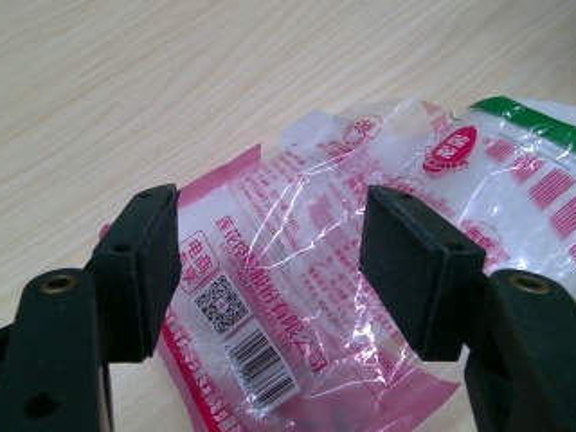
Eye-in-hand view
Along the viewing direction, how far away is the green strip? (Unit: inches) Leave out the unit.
6.7
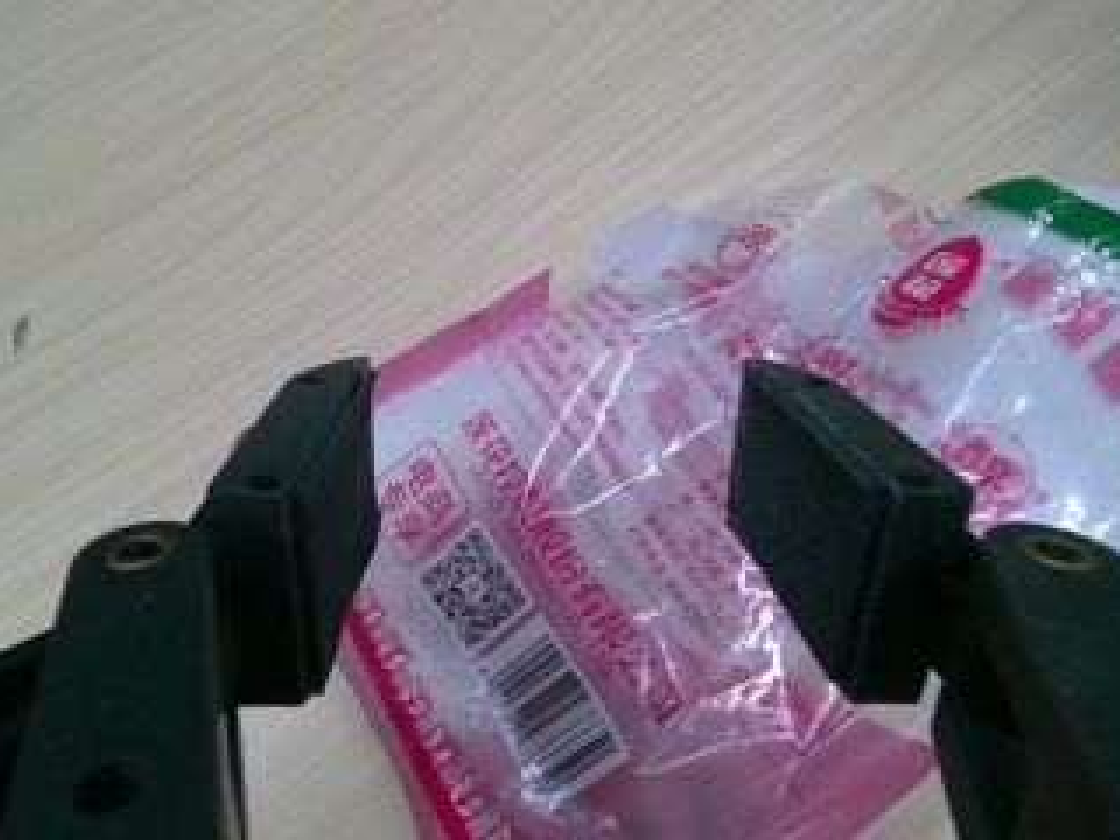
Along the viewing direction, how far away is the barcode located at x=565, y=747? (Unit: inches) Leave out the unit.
6.5
